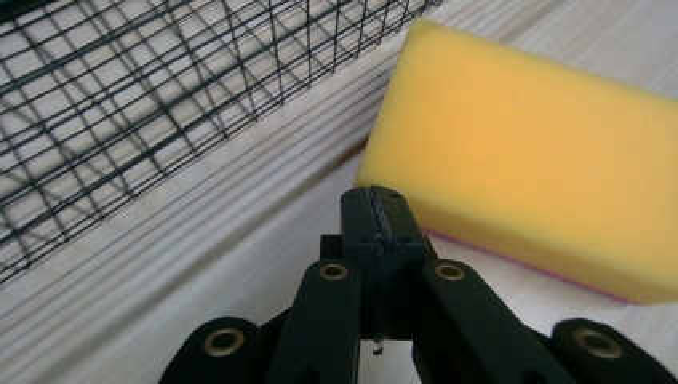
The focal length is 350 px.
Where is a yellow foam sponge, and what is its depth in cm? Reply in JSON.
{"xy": [523, 148], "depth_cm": 11.3}
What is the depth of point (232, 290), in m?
0.121
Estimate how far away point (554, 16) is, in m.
0.174
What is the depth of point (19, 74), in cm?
14.5
